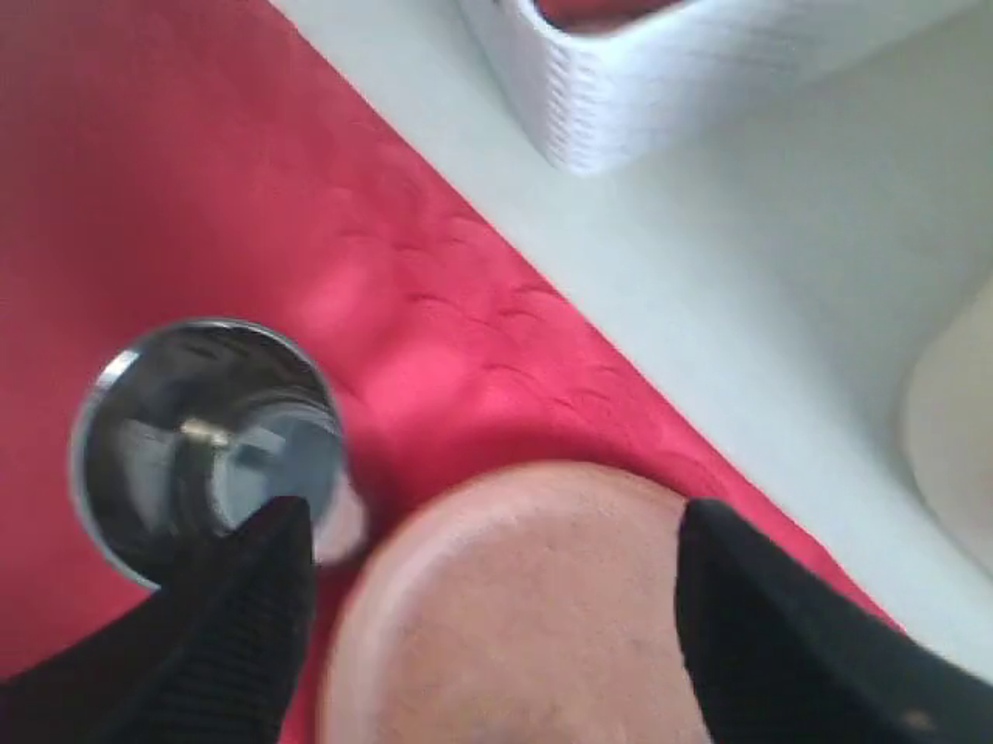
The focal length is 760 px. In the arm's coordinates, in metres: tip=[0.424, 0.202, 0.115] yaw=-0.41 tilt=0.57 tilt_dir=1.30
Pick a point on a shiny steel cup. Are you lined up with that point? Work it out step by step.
Shiny steel cup: pixel (208, 422)
Where the gripper would land: (525, 529)
Offset right in the image ≈ -0.095 m
Offset up in the image ≈ 0.032 m
Image right, in the arm's axes = (cos(yaw), sin(yaw)) = (cos(-0.41), sin(-0.41)) = (0.917, -0.399)
Image up, in the arm's axes = (-sin(yaw), cos(yaw)) = (0.399, 0.917)
Move = offset right · image right + offset up · image up = -0.095 · (0.917, -0.399) + 0.032 · (0.399, 0.917) = (-0.074, 0.067) m
Goal = tip + move = (0.424, 0.202) + (-0.074, 0.067) = (0.350, 0.269) m
Length of the move = √((-0.074)² + 0.067²) = 0.100 m
Lined up (within 0.02 m)? 0.100 ≥ 0.02, so no
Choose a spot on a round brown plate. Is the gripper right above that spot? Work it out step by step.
Round brown plate: pixel (512, 620)
Where the gripper would land: (525, 529)
Offset right in the image ≈ -0.005 m
Offset up in the image ≈ -0.027 m
Image right, in the arm's axes = (cos(yaw), sin(yaw)) = (cos(-0.41), sin(-0.41)) = (0.917, -0.399)
Image up, in the arm's axes = (-sin(yaw), cos(yaw)) = (0.399, 0.917)
Move = offset right · image right + offset up · image up = -0.005 · (0.917, -0.399) + (-0.027) · (0.399, 0.917) = (-0.015, -0.023) m
Goal = tip + move = (0.424, 0.202) + (-0.015, -0.023) = (0.409, 0.179) m
Length of the move = √((-0.015)² + (-0.023)²) = 0.027 m
Lined up (within 0.02 m)? 0.027 ≥ 0.02, so no
